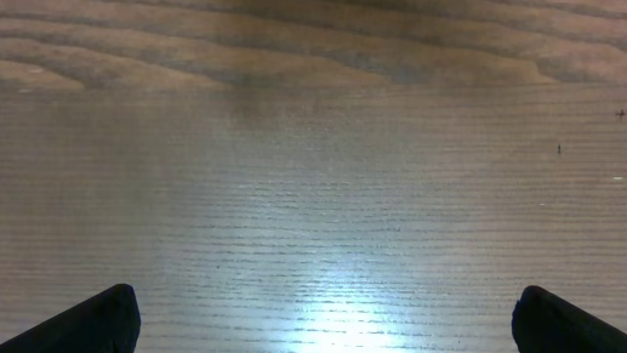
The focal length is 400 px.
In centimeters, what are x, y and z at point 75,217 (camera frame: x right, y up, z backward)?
(-13.0, -2.2, -21.9)

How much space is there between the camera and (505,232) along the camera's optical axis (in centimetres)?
21.8

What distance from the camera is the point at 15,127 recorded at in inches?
8.32

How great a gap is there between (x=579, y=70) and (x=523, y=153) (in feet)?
0.171

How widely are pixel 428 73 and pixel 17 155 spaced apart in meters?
0.223

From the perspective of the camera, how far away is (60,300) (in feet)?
0.743

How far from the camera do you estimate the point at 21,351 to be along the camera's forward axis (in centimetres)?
6.5

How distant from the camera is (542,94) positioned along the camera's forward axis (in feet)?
0.672

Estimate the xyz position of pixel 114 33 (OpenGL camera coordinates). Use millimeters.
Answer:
(-102, 74, -203)

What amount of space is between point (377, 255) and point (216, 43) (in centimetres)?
14.3

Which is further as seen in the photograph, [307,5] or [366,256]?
[366,256]

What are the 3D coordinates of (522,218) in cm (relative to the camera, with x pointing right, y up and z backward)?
(11.7, -2.4, -21.6)

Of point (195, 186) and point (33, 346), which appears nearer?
point (33, 346)

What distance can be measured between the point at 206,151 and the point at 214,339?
0.355 ft

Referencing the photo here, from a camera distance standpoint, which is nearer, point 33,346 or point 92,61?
point 33,346

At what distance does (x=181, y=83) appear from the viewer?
0.207m

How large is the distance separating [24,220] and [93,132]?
0.063m

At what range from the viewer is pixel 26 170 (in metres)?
0.215

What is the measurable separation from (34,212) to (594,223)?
1.021 feet

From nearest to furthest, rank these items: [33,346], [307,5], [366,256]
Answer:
[33,346]
[307,5]
[366,256]

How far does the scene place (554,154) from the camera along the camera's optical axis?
0.210 meters

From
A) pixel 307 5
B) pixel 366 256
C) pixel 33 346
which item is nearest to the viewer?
pixel 33 346

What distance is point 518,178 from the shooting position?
0.213 meters
